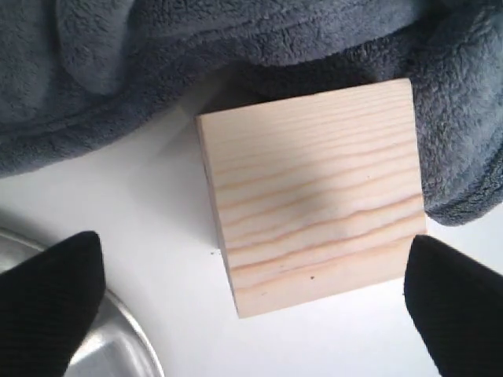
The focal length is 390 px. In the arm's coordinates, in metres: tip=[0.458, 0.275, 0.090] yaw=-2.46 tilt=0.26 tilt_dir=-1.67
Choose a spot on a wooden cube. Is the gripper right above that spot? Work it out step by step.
Wooden cube: pixel (314, 197)
Where the gripper would land: (244, 257)
Error right in the image ≈ 0.026 m
Error up in the image ≈ 0.021 m
Image right, in the arm's axes = (cos(yaw), sin(yaw)) = (cos(-2.46), sin(-2.46)) = (-0.777, -0.630)
Image up, in the arm's axes = (-sin(yaw), cos(yaw)) = (0.630, -0.777)
Move = error right · image right + error up · image up = 0.026 · (-0.777, -0.630) + 0.021 · (0.630, -0.777) = (-0.007, -0.033) m
Target = tip + move = (0.458, 0.275) + (-0.007, -0.033) = (0.451, 0.242) m
Distance to move = √((-0.007)² + (-0.033)²) = 0.034 m
Lined up (within 0.02 m)? 0.034 ≥ 0.02, so no
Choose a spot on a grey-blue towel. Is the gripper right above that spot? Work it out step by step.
Grey-blue towel: pixel (158, 71)
Where the gripper would land: (244, 257)
Error right in the image ≈ -0.031 m
Error up in the image ≈ 0.069 m
Image right, in the arm's axes = (cos(yaw), sin(yaw)) = (cos(-2.46), sin(-2.46)) = (-0.777, -0.630)
Image up, in the arm's axes = (-sin(yaw), cos(yaw)) = (0.630, -0.777)
Move = error right · image right + error up · image up = -0.031 · (-0.777, -0.630) + 0.069 · (0.630, -0.777) = (0.068, -0.034) m
Target = tip + move = (0.458, 0.275) + (0.068, -0.034) = (0.526, 0.241) m
Distance to move = √(0.068² + (-0.034)²) = 0.076 m
Lined up (within 0.02 m)? 0.076 ≥ 0.02, so no
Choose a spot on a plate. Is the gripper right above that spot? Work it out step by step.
Plate: pixel (132, 345)
Where the gripper would land: (244, 257)
Error right in the image ≈ -0.047 m
Error up in the image ≈ -0.077 m
Image right, in the arm's axes = (cos(yaw), sin(yaw)) = (cos(-2.46), sin(-2.46)) = (-0.777, -0.630)
Image up, in the arm's axes = (-sin(yaw), cos(yaw)) = (0.630, -0.777)
Move = error right · image right + error up · image up = -0.047 · (-0.777, -0.630) + (-0.077) · (0.630, -0.777) = (-0.012, 0.089) m
Target = tip + move = (0.458, 0.275) + (-0.012, 0.089) = (0.446, 0.364) m
Distance to move = √((-0.012)² + 0.089²) = 0.090 m
Lined up (within 0.02 m)? 0.090 ≥ 0.02, so no
